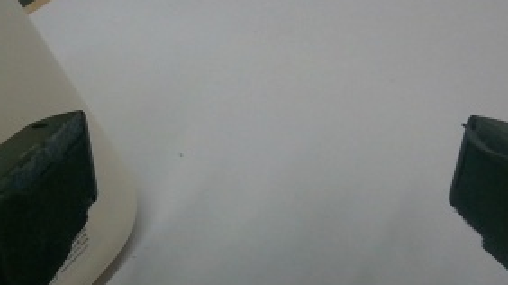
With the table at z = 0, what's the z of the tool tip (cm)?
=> I'd estimate 5 centimeters.
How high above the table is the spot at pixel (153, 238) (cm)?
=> Its height is 0 centimeters.
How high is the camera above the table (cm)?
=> The camera is at 13 centimeters.
